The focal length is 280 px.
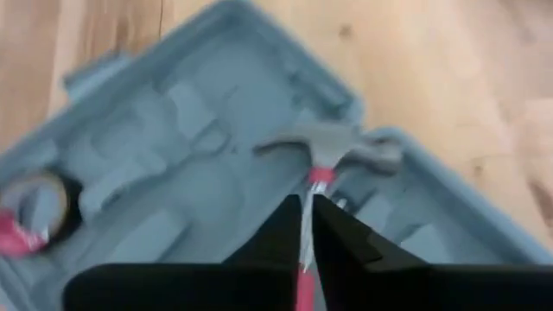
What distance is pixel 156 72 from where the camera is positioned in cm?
19.2

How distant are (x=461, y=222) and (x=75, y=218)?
0.752 feet

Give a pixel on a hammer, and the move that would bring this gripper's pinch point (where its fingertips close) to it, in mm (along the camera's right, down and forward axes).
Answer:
(333, 155), offset (19, -20, 39)

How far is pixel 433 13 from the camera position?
225 mm

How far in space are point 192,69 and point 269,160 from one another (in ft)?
0.28

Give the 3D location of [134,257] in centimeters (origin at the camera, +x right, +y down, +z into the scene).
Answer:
(-8.0, 5.6, 15.5)

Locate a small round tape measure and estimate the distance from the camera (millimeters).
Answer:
[35,212], 156 millimeters

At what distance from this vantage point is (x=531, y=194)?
0.18 m

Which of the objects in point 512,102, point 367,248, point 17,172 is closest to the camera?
point 367,248

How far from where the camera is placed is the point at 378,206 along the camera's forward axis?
0.17m

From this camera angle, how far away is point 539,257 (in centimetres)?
15.3

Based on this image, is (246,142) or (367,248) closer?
(367,248)

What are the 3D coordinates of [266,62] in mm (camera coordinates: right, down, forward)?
(-8, -67, 198)

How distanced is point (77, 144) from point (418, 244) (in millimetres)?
221

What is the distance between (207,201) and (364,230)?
0.12 meters

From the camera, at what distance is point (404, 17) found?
224 millimetres

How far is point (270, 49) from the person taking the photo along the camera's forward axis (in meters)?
0.20

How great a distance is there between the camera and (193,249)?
0.16 m
